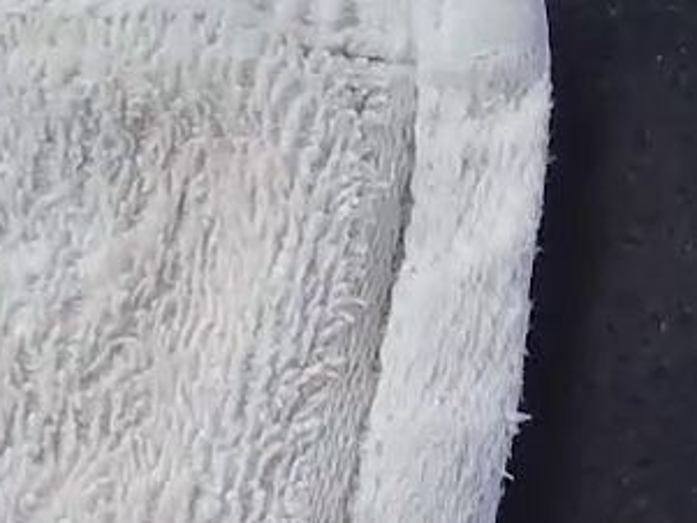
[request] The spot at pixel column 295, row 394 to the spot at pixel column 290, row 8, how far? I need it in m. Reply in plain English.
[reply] Taking depth into account, the spot at pixel column 295, row 394 and the spot at pixel column 290, row 8 are 0.043 meters apart.
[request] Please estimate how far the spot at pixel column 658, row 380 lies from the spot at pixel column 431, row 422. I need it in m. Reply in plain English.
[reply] A string stretched from the spot at pixel column 658, row 380 to the spot at pixel column 431, row 422 would measure 0.023 meters.
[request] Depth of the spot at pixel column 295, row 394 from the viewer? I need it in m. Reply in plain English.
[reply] From where the picture was taken, the spot at pixel column 295, row 394 is about 0.122 meters away.
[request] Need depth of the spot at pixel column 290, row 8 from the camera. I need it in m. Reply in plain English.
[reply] Looking through the camera, the spot at pixel column 290, row 8 is about 0.136 meters away.
